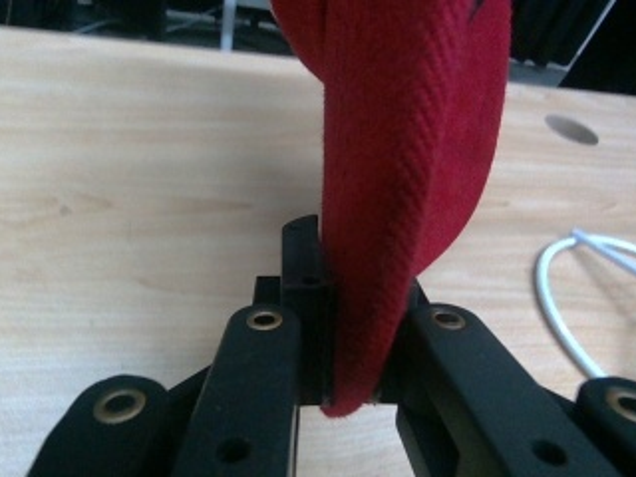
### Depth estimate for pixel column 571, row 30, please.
240.4 cm

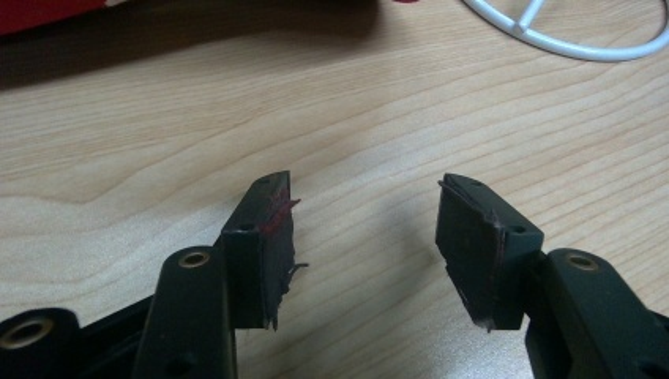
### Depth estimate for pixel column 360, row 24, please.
15.7 cm

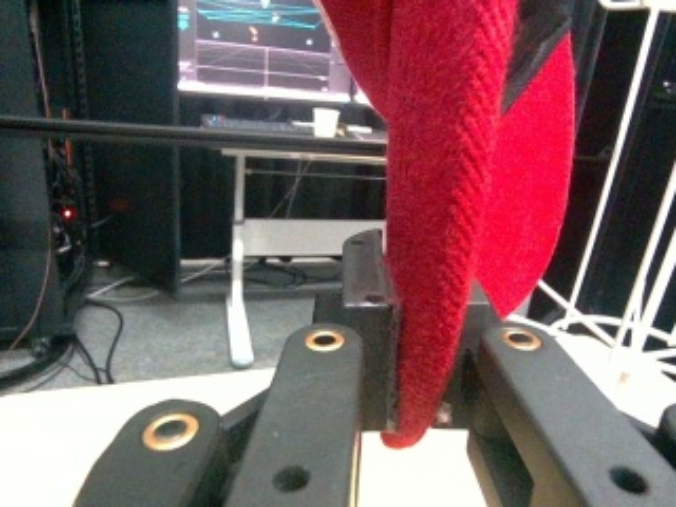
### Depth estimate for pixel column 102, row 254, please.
205.8 cm

